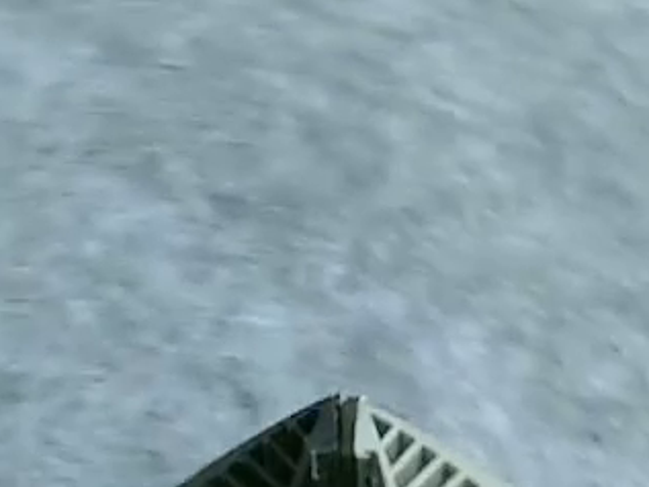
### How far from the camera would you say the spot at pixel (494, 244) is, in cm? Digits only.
13.1

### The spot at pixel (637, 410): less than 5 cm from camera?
No

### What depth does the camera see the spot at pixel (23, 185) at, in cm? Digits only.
13.8

